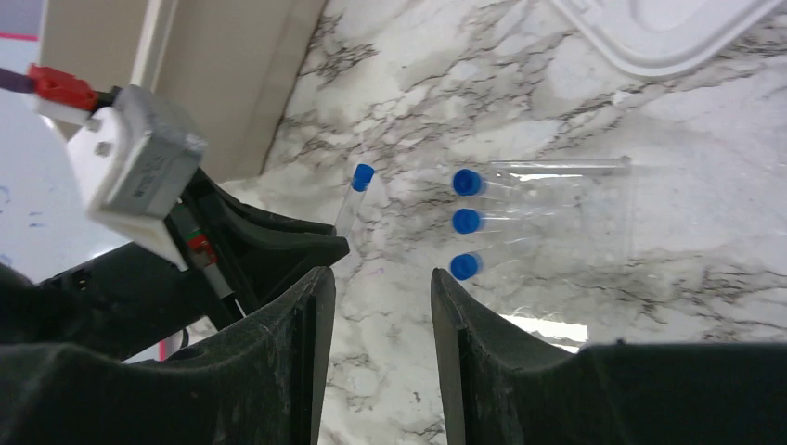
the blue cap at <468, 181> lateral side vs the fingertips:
right
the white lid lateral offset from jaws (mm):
right by 144
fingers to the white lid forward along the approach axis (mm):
130
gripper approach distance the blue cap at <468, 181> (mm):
61
